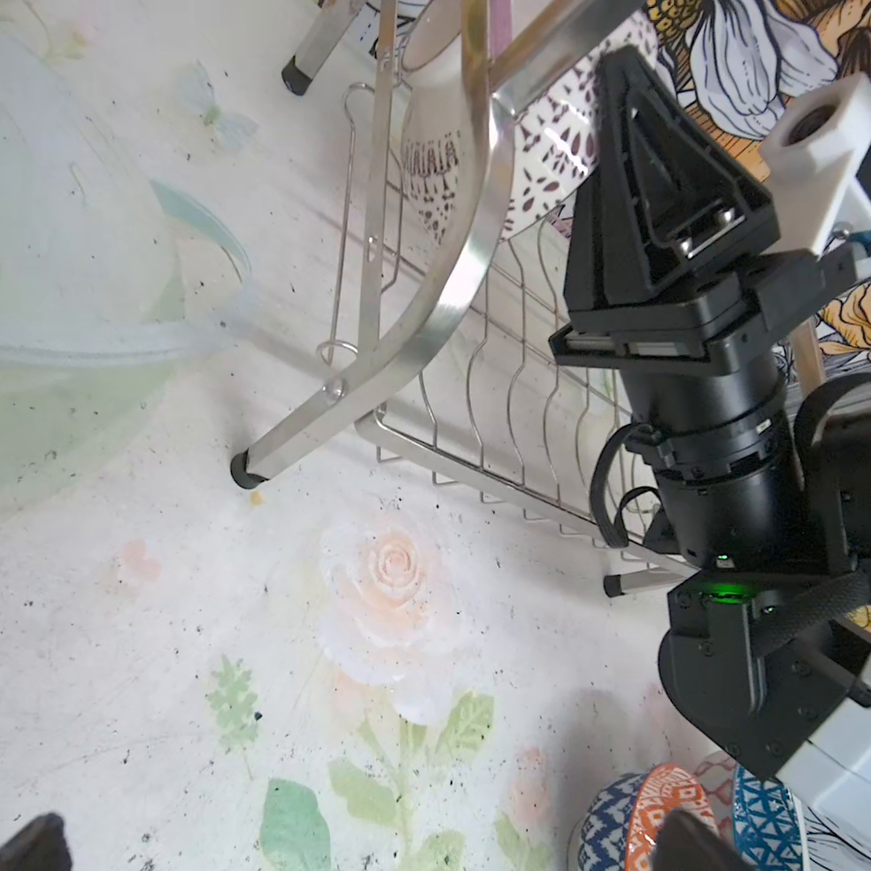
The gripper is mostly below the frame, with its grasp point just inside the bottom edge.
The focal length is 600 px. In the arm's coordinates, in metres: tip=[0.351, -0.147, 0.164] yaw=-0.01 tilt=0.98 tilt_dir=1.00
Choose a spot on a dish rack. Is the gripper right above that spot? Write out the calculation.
Dish rack: pixel (502, 422)
Spot straight below the gripper: (83, 786)
Gap right in the image ≈ 0.242 m
Gap up in the image ≈ 0.200 m
Image right, in the arm's axes = (cos(yaw), sin(yaw)) = (cos(-0.01), sin(-0.01)) = (1.000, -0.010)
Image up, in the arm's axes = (-sin(yaw), cos(yaw)) = (0.010, 1.000)
Move = gap right × image right + gap up × image up = 0.242 × (1.000, -0.010) + 0.200 × (0.010, 1.000) = (0.244, 0.198) m
Goal = tip + move = (0.351, -0.147) + (0.244, 0.198) = (0.595, 0.051) m
Length of the move = √(0.244² + 0.198²) = 0.314 m
Lined up (within 0.02 m)? 0.314 ≥ 0.02, so no
